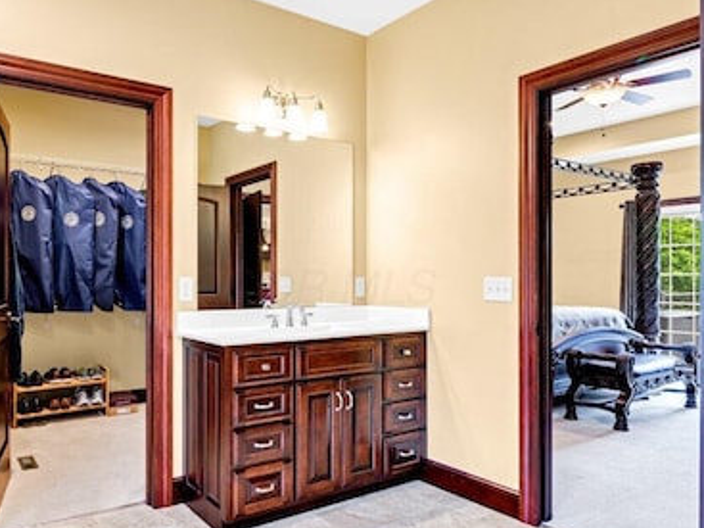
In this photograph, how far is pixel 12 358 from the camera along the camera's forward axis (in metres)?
3.79

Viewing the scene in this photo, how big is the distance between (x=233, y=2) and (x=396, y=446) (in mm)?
2625

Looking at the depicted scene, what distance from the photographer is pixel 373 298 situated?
12.5ft

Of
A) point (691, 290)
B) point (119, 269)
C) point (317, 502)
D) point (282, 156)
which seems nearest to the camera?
point (317, 502)

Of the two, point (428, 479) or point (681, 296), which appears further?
point (681, 296)

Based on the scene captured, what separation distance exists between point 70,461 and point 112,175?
101 inches

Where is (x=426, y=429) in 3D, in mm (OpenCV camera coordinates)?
(429, 965, 3401)

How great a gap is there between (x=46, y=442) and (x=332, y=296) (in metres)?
2.31

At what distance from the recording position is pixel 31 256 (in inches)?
178

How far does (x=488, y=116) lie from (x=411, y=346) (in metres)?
1.31

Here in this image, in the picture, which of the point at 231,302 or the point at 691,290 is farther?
the point at 691,290

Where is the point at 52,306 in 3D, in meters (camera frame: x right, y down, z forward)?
(-2.47, 0.35, 4.63)

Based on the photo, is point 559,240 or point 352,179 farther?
point 559,240

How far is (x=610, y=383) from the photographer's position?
483 cm

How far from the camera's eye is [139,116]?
16.3 feet

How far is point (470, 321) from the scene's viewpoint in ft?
10.4

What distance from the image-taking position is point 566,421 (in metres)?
4.90

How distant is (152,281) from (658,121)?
5731mm

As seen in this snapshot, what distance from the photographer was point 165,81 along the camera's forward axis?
9.82 feet

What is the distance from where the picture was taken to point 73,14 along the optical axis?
2.71 meters

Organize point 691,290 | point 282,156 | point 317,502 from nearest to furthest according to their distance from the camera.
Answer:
1. point 317,502
2. point 282,156
3. point 691,290

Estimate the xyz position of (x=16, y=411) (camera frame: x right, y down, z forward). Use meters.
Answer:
(-2.67, 1.17, 4.41)

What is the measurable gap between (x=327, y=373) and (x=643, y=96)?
3958 millimetres
